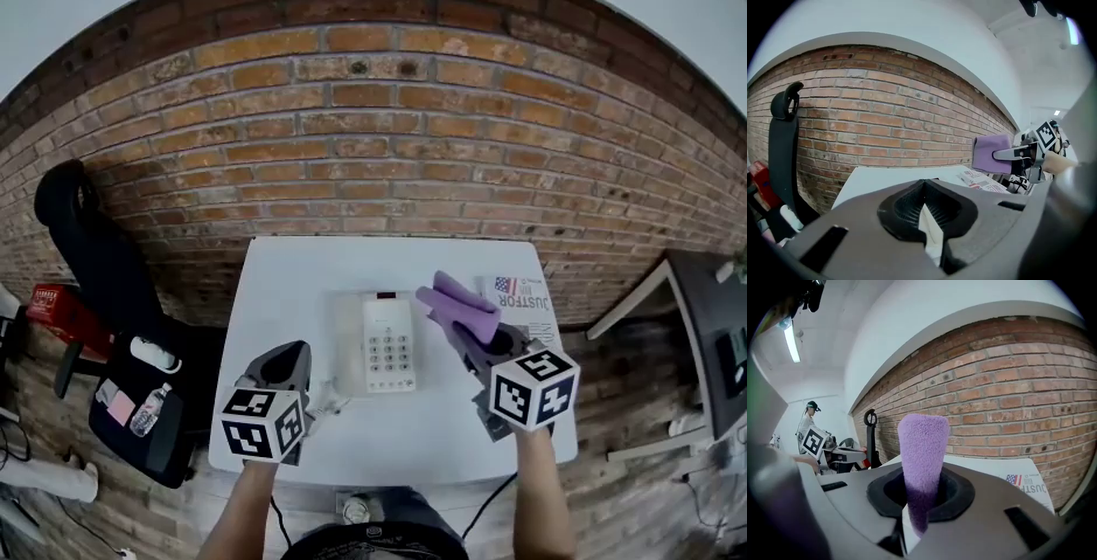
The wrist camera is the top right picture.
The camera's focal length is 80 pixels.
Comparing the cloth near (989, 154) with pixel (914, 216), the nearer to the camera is pixel (914, 216).
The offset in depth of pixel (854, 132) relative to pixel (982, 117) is -35 centimetres.
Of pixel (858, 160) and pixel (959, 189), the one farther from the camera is pixel (858, 160).
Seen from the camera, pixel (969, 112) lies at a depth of 63 centimetres.
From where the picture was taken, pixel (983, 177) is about 42 centimetres away.
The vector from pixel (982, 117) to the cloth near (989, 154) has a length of 70 centimetres.
